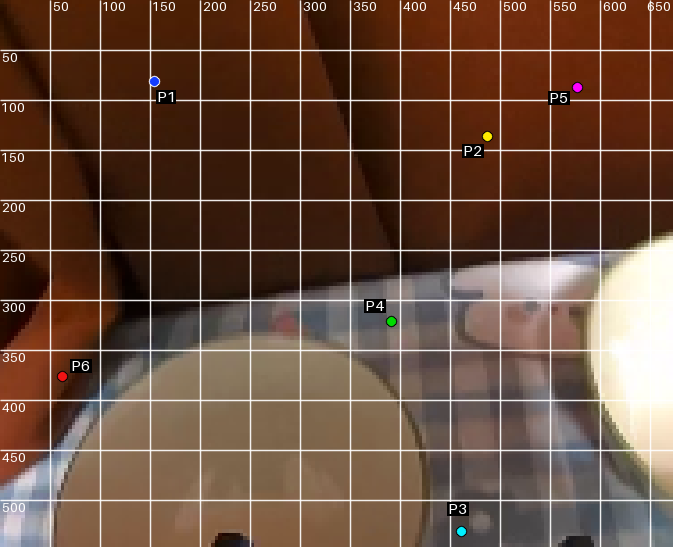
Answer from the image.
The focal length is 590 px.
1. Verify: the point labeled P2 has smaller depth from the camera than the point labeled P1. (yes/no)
No
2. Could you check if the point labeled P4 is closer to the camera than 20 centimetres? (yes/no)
No
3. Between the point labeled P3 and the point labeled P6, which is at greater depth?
Between the point labeled P6 and the point labeled P3, the one that lies farther from the camera is the point labeled P6.
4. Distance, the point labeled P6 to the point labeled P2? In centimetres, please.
Straight-line distance, the point labeled P6 to the point labeled P2: 21.5 centimetres.
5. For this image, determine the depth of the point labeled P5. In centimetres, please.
The estimated depth of the point labeled P5 from the camera is 22.0 centimetres.
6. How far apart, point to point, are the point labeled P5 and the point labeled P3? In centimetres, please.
The 3D distance between the point labeled P5 and the point labeled P3 comes to 18.4 centimetres.
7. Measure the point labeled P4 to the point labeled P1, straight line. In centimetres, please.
Between the point labeled P4 and the point labeled P1, the distance is 15.5 centimetres.
